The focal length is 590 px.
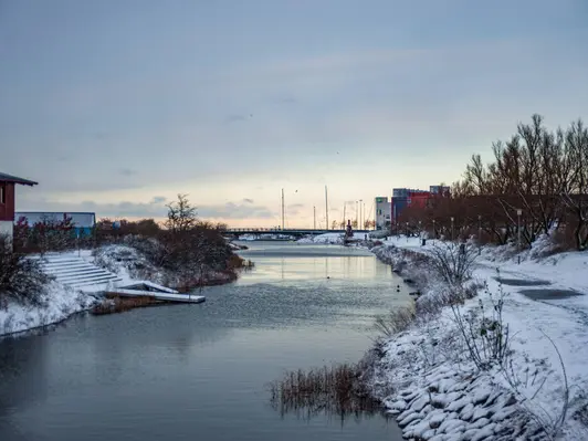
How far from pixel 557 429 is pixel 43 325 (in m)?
23.4

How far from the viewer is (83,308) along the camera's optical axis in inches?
1231

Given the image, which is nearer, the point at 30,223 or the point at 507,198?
the point at 507,198

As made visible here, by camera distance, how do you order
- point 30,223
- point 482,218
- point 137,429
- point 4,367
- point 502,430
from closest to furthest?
point 502,430 < point 137,429 < point 4,367 < point 482,218 < point 30,223

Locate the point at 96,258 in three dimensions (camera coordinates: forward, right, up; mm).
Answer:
(41552, -14085, -2685)

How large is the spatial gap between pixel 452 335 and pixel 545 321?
8.10ft

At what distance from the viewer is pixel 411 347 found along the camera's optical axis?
56.7ft

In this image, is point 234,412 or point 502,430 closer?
point 502,430

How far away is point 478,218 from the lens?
62.9 metres

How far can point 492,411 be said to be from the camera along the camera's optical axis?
1117 cm

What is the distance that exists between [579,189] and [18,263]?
37.6 metres

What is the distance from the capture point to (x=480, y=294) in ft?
72.5

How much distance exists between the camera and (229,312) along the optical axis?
3164cm

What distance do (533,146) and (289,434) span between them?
43.2m

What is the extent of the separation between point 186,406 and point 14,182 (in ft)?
93.8

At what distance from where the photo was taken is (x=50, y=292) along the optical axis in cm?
2949

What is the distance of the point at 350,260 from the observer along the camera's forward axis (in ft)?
262

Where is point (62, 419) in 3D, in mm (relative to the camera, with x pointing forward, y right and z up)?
(14362, -5720, -4915)

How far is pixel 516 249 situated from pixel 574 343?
35339 millimetres

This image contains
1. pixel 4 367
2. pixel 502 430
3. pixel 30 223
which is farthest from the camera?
pixel 30 223

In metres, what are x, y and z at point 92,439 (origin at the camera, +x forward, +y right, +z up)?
(13.06, -4.53, -4.91)

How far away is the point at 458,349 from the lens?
15.3 metres
